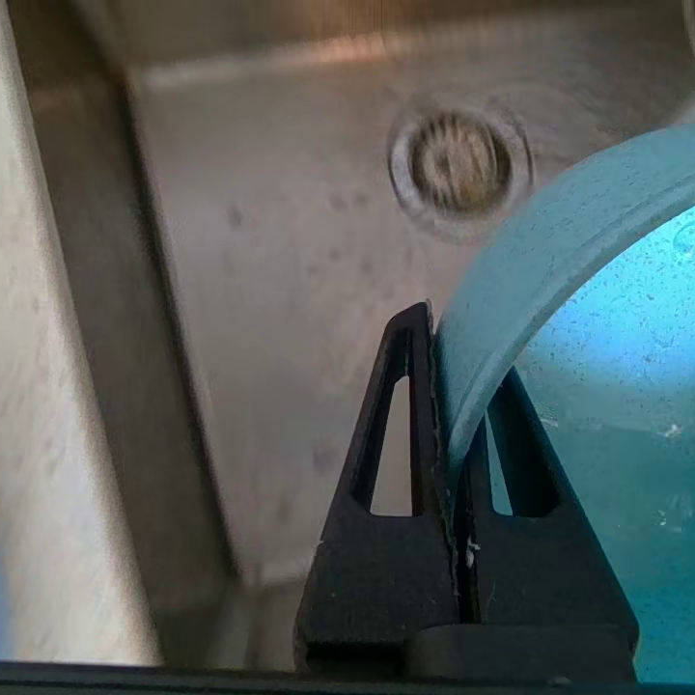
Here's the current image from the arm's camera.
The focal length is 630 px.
Let me know whether the drain strainer at 460,160 exceeds 3 inches in width. (Y/N)
Y.
